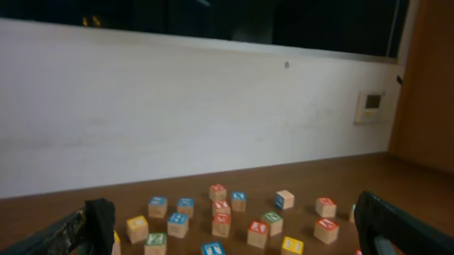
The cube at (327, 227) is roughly 4.5 centimeters across.
